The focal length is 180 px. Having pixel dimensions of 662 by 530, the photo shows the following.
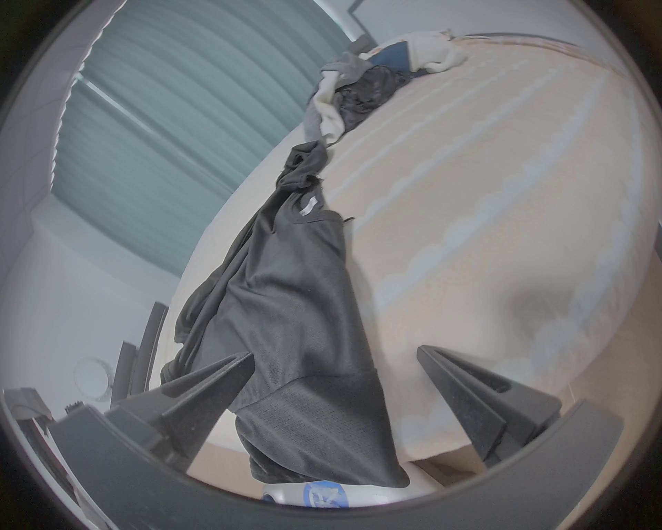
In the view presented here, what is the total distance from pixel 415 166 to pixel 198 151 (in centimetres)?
186.1

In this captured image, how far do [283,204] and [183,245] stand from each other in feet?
7.66

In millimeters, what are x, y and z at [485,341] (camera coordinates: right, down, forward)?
(74, 36, 65)

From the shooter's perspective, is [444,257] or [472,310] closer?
[472,310]

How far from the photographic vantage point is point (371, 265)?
0.13 meters

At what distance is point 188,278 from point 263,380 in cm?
89.1

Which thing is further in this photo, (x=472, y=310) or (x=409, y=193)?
(x=409, y=193)

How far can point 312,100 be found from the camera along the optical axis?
0.32 meters

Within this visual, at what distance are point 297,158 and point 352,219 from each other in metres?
0.22

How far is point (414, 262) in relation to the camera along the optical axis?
10.9cm

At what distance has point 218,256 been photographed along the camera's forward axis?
1.536ft

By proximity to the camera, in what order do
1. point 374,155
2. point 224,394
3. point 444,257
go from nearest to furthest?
1. point 224,394
2. point 444,257
3. point 374,155

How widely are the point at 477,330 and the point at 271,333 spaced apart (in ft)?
0.52

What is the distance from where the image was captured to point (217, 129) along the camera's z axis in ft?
3.65

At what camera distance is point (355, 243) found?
15.1cm

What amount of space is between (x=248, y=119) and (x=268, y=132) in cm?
20.3

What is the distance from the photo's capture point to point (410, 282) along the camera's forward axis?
105 mm

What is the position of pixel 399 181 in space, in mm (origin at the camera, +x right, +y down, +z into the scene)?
(65, -79, 153)

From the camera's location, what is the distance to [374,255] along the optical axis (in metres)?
0.13

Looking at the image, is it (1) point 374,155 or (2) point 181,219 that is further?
(2) point 181,219

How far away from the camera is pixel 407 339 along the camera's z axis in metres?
0.09

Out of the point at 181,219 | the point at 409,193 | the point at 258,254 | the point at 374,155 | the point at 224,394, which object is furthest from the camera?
the point at 181,219

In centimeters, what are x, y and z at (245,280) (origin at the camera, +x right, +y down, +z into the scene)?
(-12.6, 2.2, 25.0)
